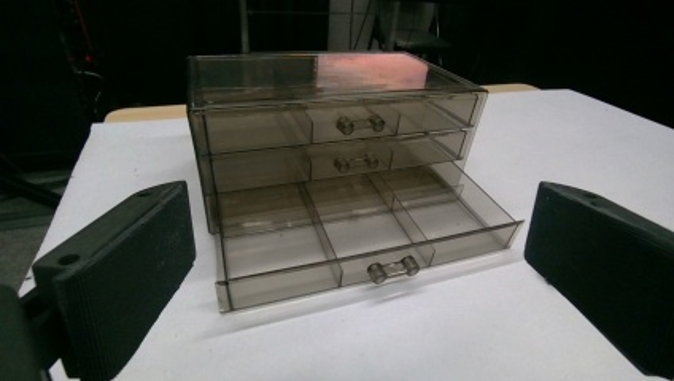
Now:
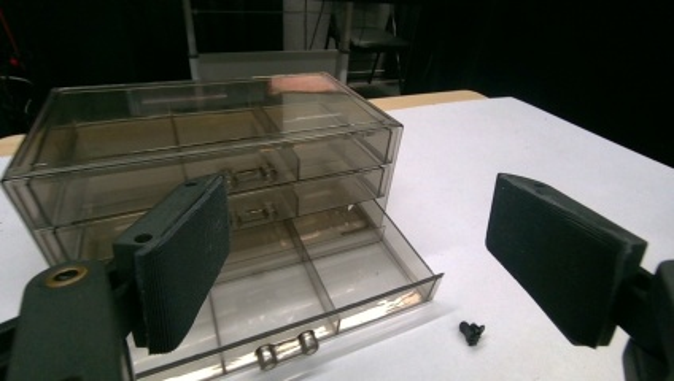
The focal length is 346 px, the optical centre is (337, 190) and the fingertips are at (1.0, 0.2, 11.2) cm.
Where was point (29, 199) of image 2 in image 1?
[202, 129]
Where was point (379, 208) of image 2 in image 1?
[457, 169]
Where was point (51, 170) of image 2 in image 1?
[218, 106]
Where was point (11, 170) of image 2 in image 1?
[193, 104]
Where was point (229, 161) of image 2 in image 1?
[343, 111]
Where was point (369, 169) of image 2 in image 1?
[452, 131]
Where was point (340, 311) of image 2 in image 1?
[436, 242]
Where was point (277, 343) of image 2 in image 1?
[384, 264]
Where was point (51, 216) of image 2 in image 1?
[211, 146]
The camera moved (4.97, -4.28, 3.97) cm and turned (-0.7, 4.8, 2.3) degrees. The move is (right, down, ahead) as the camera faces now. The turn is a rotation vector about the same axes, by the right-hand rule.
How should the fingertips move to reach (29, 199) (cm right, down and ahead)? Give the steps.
Match in image 1: (202, 129)
Lens distortion: small
Corrected for the turn = (202, 129) rotated by (0.7, -4.8, -2.3) degrees = (164, 129)
Disparity in x = 164 − 29 = 135 px
Pixels from centre = 164 − 337 = -173 px
Depth = (focal length × move right − pixels from centre × move ahead) ÷ disparity = (346 × 4.97 − (-173) × 3.97) ÷ 135 = (1719.62 − (-686.81)) ÷ 135 = 2406.43 ÷ 135 = 17.8 cm
Right of the camera ≈ -16.0 cm
Down from the camera ≈ 0.4 cm
Offset = (right, down, depth) − fingertips = (-16.0, 0.4, 17.8) − (1.0, 0.2, 11.2) = (-17.0, 0.2, 6.6) cm
If I closed now, would that point be between the fingertips? no
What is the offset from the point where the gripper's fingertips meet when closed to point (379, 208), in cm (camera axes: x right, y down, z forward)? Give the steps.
Match in image 1: (457, 169)
Lens distortion: small
Corrected for the turn = (457, 169) rotated by (0.7, -4.8, -2.3) degrees = (424, 161)
Disparity in y = 161 − 208 = -47 px
Pixels from centre = 161 − 190 = -29 px
Depth = (focal length × move down − pixels from centre × move ahead) ÷ disparity = (346 × (-4.28) − (-29) × 3.97) ÷ (-47) = (-1480.88 − (-115.13)) ÷ (-47) = -1365.75 ÷ (-47) = 29.1 cm
Right of the camera = (x − centre x) × depth ÷ focal length = (379 − 337) × 29.1 ÷ 346 = 3.5 cm
Down from the camera = (y − centre y) × depth ÷ focal length = (208 − 190) × 29.1 ÷ 346 = 1.5 cm
Offset = (right, down, depth) − fingertips = (3.5, 1.5, 29.1) − (1.0, 0.2, 11.2) = (2.5, 1.3, 17.9) cm
If I closed now, would that point be between the fingertips? no
